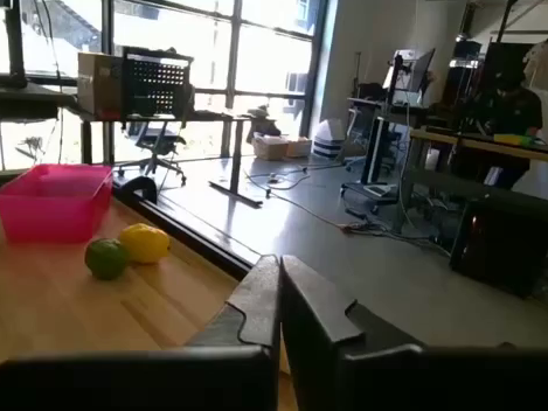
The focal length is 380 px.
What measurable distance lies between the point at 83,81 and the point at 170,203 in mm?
1248

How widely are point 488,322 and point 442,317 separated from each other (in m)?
0.256

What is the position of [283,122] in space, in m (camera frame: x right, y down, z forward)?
(0.122, -1.186, 5.432)

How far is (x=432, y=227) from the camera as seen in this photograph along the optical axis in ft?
10.765

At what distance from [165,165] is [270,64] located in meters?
2.112

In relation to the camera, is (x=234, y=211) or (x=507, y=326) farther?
(x=234, y=211)

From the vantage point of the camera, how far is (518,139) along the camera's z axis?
253.8cm

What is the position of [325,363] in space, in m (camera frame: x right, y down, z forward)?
(0.009, 0.027, 0.066)

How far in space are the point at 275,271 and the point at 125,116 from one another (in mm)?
2505

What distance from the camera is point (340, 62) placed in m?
5.310

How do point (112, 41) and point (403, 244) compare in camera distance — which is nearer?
point (403, 244)

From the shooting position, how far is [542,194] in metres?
2.574

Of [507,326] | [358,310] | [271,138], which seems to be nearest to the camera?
[358,310]

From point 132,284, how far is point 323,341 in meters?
0.409

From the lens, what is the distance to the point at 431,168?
3217mm

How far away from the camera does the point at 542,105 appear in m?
2.507

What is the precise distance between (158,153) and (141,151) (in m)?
0.160

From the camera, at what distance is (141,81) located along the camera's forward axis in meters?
2.329

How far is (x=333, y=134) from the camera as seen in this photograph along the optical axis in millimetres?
5621

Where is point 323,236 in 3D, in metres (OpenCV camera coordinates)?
(0.375, 0.241, 2.990)

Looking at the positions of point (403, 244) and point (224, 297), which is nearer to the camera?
point (224, 297)

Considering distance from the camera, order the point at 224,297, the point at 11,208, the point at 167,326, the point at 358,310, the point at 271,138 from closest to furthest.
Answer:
the point at 358,310, the point at 167,326, the point at 224,297, the point at 11,208, the point at 271,138

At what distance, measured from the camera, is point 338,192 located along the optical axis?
13.782 ft
